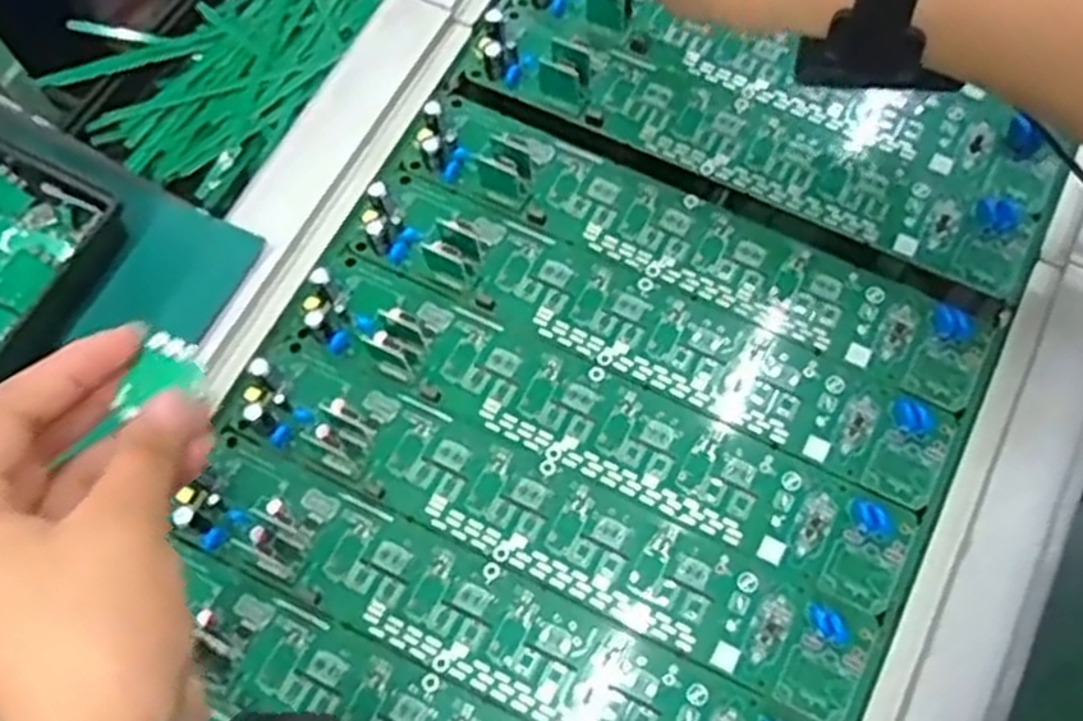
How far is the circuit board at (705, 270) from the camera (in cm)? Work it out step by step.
Edges: (418, 138), (984, 376)
Physical size ≈ 27.5 cm
Size in pixels = √((984 − 418)² + (376 − 138)²) = 614 px
Focal length ≈ 920 px
Depth = focal length × physical size ÷ size in pixels = 920 × 27.5 ÷ 614 = 41.2 cm
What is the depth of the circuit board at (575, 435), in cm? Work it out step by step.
Edges: (307, 292), (904, 571)
Physical size ≈ 27.6 cm
Size in pixels = √((904 − 307)² + (571 − 292)²) = 659 px
Depth = focal length × physical size ÷ size in pixels = 920 × 27.6 ÷ 659 = 38.5 cm
